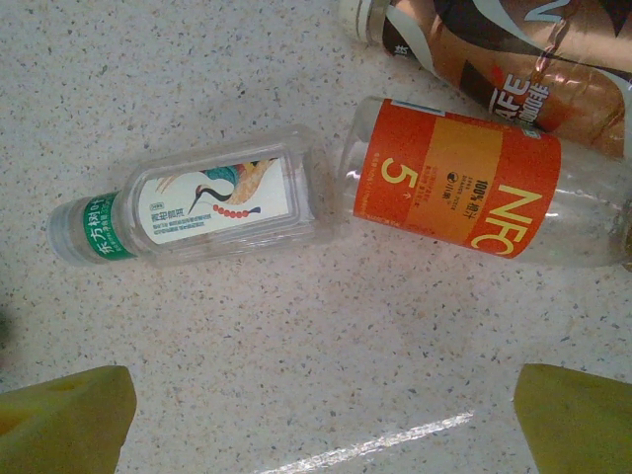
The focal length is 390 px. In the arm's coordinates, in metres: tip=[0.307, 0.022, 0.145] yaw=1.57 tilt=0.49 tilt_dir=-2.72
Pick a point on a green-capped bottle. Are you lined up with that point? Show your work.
Green-capped bottle: pixel (188, 212)
Spot straight below the gripper: (372, 297)
Error right in the image ≈ -0.081 m
Error up in the image ≈ 0.048 m
Image right, in the arm's axes = (cos(yaw), sin(yaw)) = (cos(1.57), sin(1.57)) = (0.001, 1.000)
Image up, in the arm's axes = (-sin(yaw), cos(yaw)) = (-1.000, 0.001)
Move = error right * image right + error up * image up = -0.081 * (0.001, 1.000) + 0.048 * (-1.000, 0.001) = (-0.048, -0.081) m
Target = tip + move = (0.307, 0.022) + (-0.048, -0.081) = (0.259, -0.059) m
Distance to move = sqrt((-0.048)^2 + (-0.081)^2) = 0.094 m
Lined up (within 0.02 m)? 0.094 >= 0.02, so no
